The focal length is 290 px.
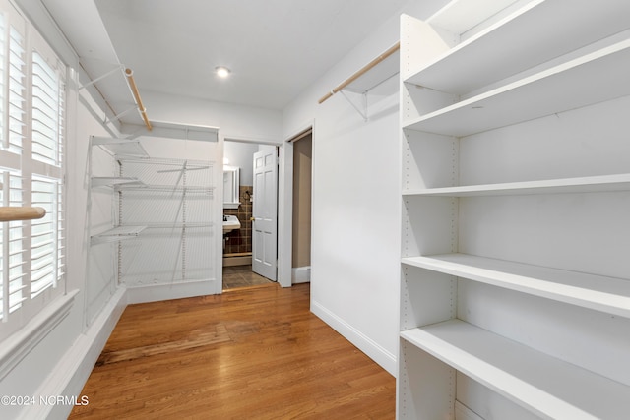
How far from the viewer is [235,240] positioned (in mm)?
5562

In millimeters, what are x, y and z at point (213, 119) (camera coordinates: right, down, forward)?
(-1294, -1150, 3703)

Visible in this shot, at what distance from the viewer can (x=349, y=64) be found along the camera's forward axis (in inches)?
101

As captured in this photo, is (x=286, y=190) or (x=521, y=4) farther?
(x=286, y=190)

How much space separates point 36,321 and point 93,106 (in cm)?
172

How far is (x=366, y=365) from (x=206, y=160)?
296 centimetres

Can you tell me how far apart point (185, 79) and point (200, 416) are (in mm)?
3026

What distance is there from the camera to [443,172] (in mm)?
1529

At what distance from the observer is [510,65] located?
4.11ft

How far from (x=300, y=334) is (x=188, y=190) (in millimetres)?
2252

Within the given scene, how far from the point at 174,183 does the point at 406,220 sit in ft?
10.2

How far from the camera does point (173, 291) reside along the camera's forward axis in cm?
361

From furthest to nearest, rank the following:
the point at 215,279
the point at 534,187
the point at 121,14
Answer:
1. the point at 215,279
2. the point at 121,14
3. the point at 534,187

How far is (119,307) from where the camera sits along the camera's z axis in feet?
9.72

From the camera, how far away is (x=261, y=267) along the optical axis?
471cm

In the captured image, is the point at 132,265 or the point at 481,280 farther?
the point at 132,265

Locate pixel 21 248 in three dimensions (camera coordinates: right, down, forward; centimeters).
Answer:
(-128, 17, 127)

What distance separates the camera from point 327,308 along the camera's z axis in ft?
9.73

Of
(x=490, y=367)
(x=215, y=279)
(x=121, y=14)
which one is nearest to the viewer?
(x=490, y=367)

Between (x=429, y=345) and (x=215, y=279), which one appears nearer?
(x=429, y=345)

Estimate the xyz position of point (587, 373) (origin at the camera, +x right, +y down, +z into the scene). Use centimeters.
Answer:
(100, 60, 107)

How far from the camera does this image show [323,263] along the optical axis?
3.10 metres

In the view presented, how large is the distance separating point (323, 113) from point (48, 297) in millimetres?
2565
